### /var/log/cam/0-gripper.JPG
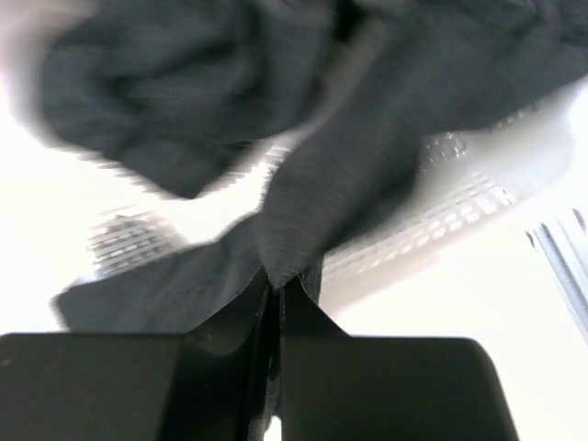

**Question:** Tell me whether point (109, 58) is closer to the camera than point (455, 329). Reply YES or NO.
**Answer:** YES

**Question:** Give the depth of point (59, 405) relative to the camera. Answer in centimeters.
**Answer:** approx. 2.9 centimeters

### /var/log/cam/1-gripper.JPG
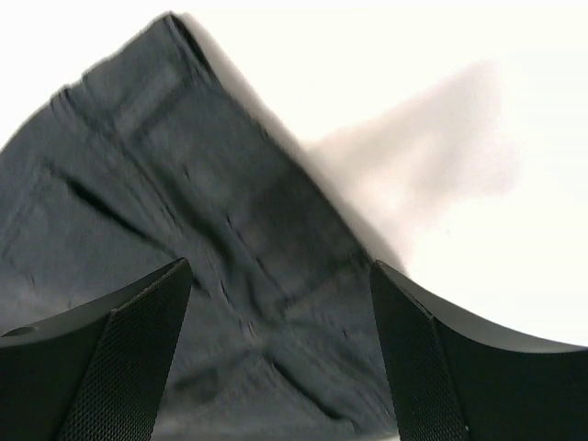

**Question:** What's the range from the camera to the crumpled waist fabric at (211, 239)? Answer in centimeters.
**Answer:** approx. 20.1 centimeters

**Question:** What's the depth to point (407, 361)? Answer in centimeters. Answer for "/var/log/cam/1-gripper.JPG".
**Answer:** approx. 10.0 centimeters

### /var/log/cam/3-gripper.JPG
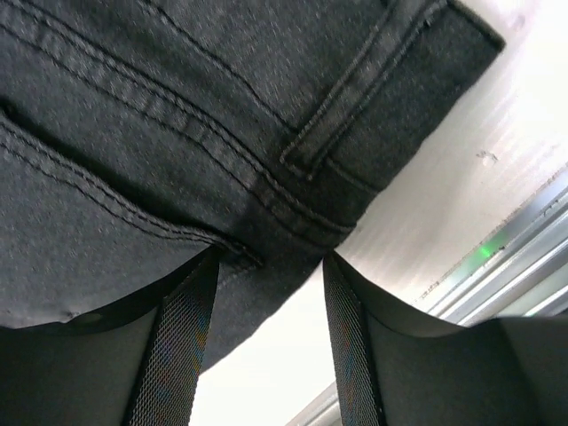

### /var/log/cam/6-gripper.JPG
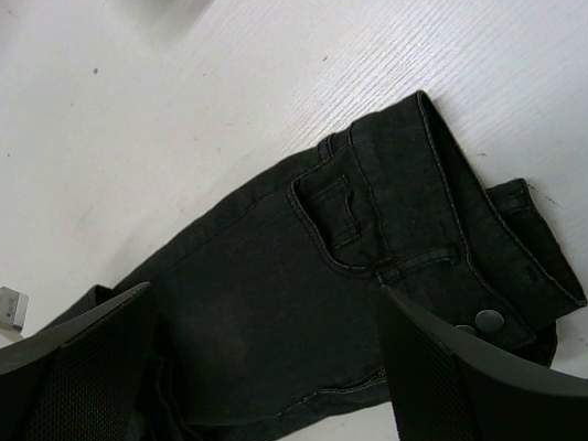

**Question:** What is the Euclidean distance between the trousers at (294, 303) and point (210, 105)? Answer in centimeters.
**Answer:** approx. 19.4 centimeters

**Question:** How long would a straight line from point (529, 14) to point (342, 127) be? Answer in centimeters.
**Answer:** approx. 13.8 centimeters

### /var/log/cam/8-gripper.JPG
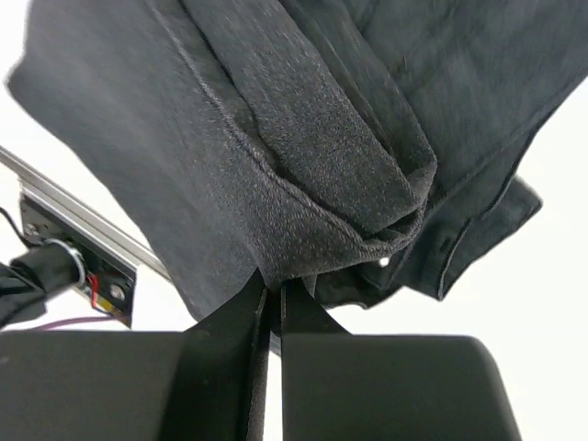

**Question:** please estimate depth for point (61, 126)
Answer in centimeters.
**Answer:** approx. 26.3 centimeters

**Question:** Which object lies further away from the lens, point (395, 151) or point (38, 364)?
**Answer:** point (395, 151)

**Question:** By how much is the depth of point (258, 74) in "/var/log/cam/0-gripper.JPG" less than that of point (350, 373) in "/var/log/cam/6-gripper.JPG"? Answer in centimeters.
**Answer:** 7.1 centimeters

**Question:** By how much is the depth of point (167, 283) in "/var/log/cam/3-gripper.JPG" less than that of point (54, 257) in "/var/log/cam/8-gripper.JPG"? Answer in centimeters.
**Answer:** 31.3 centimeters

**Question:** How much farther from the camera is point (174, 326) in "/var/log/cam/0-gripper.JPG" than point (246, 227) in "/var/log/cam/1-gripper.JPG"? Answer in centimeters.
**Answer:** 7.9 centimeters

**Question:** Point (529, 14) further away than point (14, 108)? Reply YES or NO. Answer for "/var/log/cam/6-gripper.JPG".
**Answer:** NO

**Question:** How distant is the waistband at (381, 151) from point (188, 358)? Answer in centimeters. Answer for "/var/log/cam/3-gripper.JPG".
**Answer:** approx. 8.9 centimeters

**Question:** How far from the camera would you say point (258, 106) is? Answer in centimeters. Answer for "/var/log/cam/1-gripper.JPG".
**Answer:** approx. 16.2 centimeters

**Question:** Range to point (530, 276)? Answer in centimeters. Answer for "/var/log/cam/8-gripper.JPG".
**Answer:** approx. 22.5 centimeters

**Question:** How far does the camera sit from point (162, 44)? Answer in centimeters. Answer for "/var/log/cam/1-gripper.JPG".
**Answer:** approx. 15.2 centimeters

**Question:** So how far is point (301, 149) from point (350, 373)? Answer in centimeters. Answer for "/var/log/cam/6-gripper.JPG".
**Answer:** approx. 18.5 centimeters

